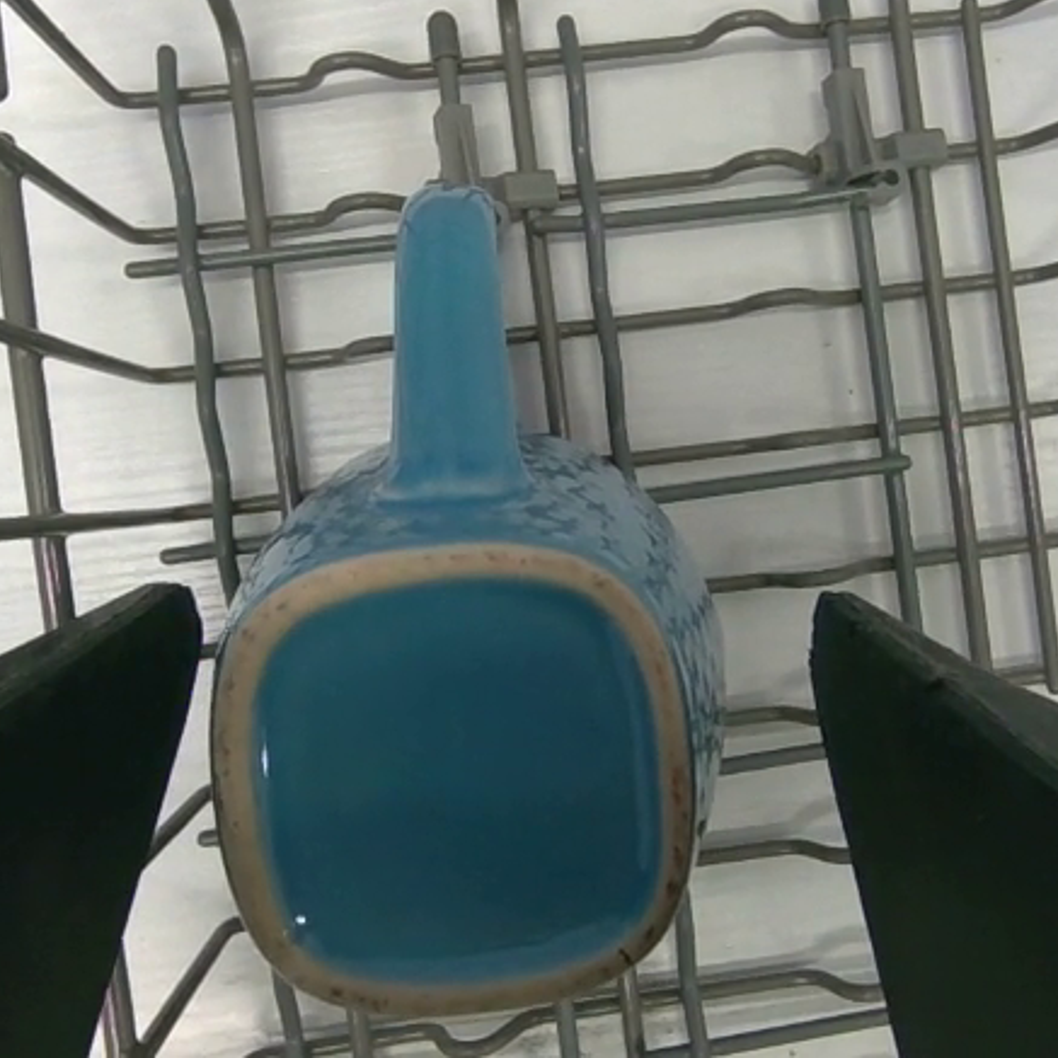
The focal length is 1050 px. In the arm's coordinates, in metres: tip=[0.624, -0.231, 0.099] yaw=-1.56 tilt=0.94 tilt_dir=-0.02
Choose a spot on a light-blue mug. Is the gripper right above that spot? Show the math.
Light-blue mug: pixel (468, 732)
Going straight down, the gripper lands at: (500, 608)
Offset right in the picture ≈ -0.003 m
Offset up in the picture ≈ -0.010 m
Picture right, in the arm's axes = (cos(yaw), sin(yaw)) = (cos(-1.56), sin(-1.56)) = (0.011, -1.000)
Picture up, in the arm's axes = (-sin(yaw), cos(yaw)) = (1.000, 0.011)
Move = offset right × picture right + offset up × picture up = -0.003 × (0.011, -1.000) + (-0.010) × (1.000, 0.011) = (-0.010, 0.003) m
Target = tip + move = (0.624, -0.231) + (-0.010, 0.003) = (0.614, -0.228) m
Length of the move = √((-0.010)² + 0.003²) = 0.010 m
Lined up (within 0.02 m)? 0.010 < 0.02, so yes
